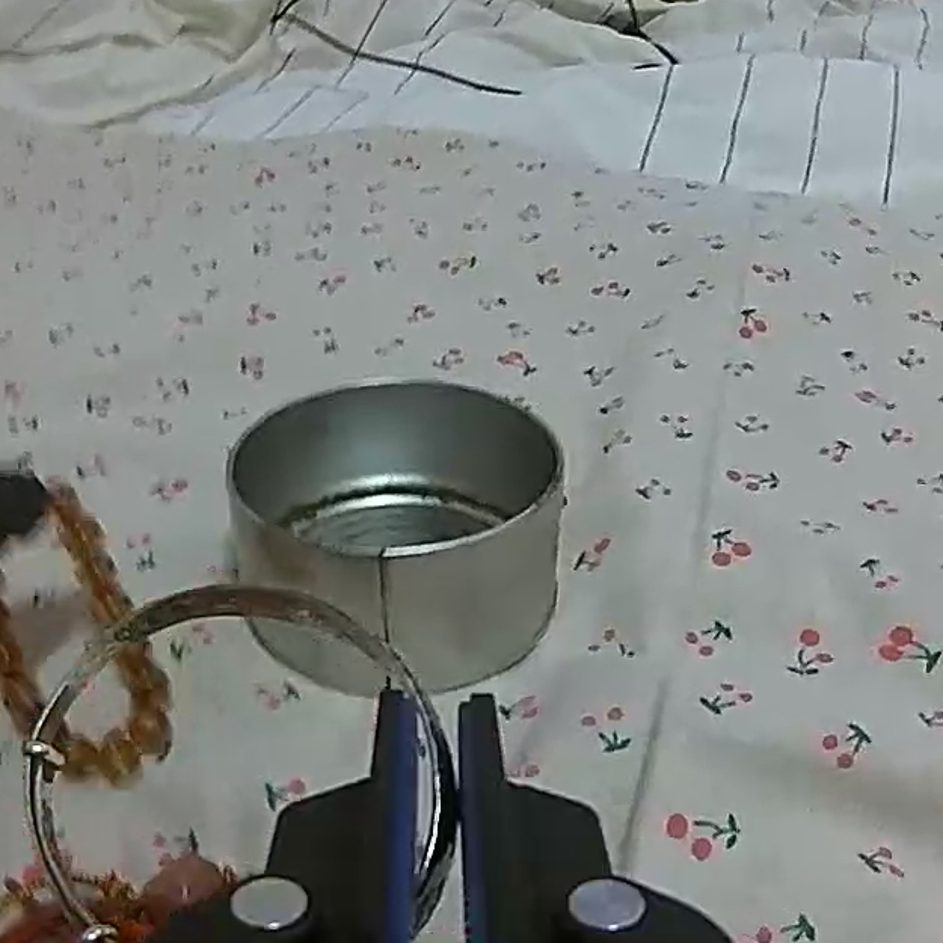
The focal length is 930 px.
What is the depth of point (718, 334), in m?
0.386
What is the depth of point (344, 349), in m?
0.407
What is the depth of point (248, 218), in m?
0.535
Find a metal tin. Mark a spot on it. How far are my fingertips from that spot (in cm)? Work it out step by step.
Where the fingertips would meet: at (446, 752), depth ≈ 12.9 cm
Metal tin: at (412, 503), depth ≈ 30.9 cm
Ahead = object depth - fingertip depth = 30.9 - 12.9 = 18.0 cm
Right of the fingertips ≈ -1.0 cm
Down from the fingertips ≈ -3.5 cm
Total distance = √(ahead² + right² + down²) = √(18.0² + (-1.0)² + (-3.5)²) = 18.4 cm
